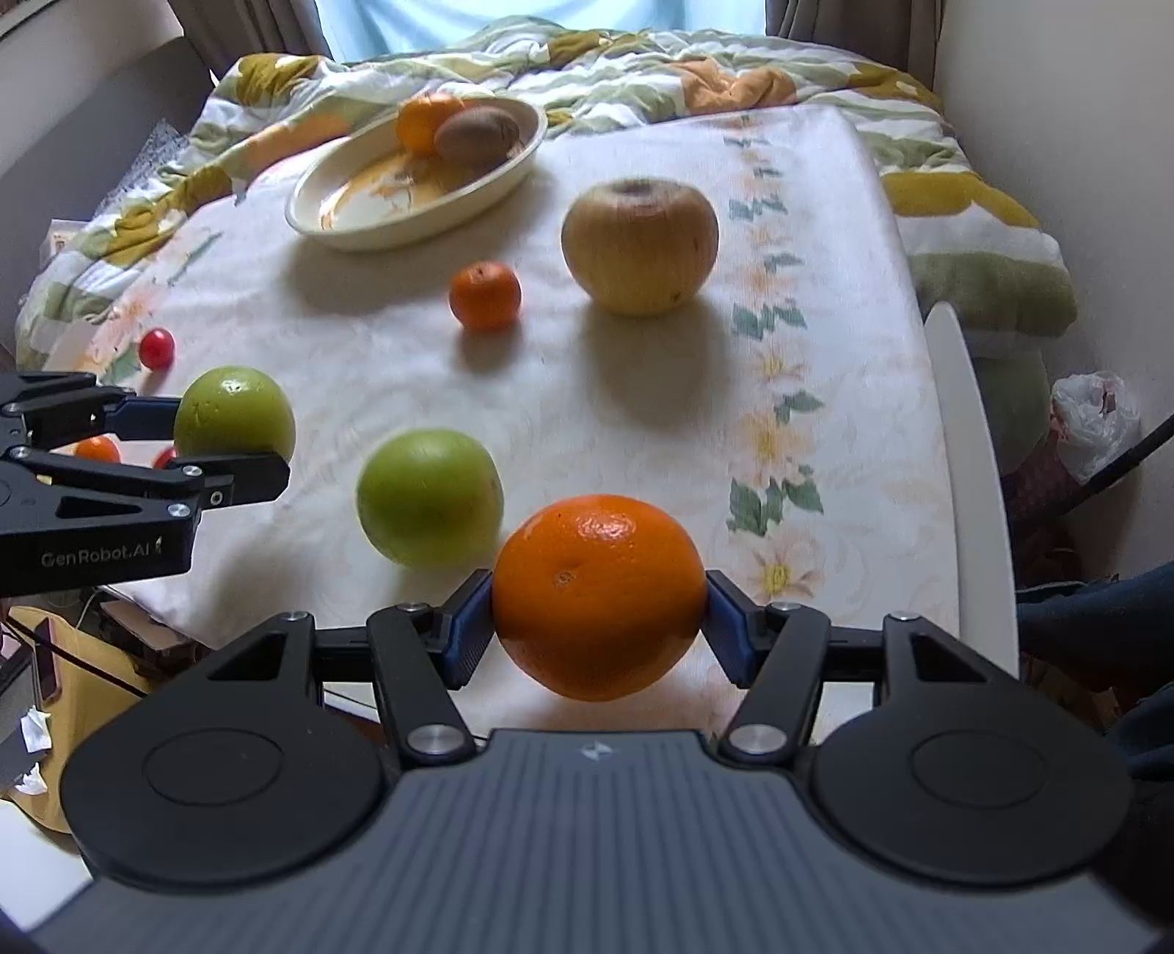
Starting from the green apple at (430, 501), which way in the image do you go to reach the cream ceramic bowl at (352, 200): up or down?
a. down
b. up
b.
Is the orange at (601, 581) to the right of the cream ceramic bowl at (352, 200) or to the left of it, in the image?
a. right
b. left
a.
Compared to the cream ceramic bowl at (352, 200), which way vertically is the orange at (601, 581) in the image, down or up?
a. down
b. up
a.
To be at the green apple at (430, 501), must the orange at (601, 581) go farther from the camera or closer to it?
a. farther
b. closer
a.
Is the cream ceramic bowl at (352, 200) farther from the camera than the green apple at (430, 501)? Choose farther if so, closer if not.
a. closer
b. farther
b.
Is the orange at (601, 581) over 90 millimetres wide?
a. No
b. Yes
a.
